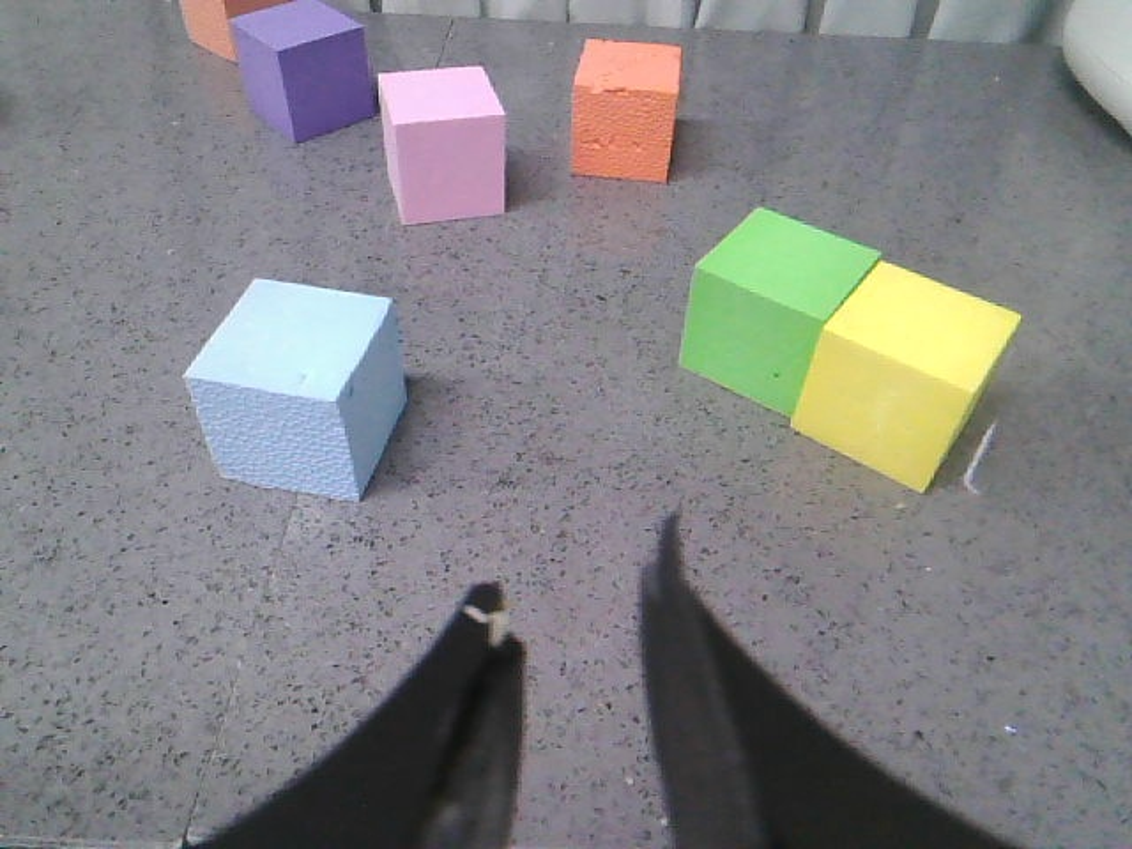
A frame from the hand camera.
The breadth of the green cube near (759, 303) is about 6 cm.
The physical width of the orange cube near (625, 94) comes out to 6 cm.
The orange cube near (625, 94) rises 6 cm from the table.
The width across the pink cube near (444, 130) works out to 7 cm.
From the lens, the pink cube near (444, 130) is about 46 cm away.
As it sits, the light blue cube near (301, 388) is 6 cm tall.
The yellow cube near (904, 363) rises 6 cm from the table.
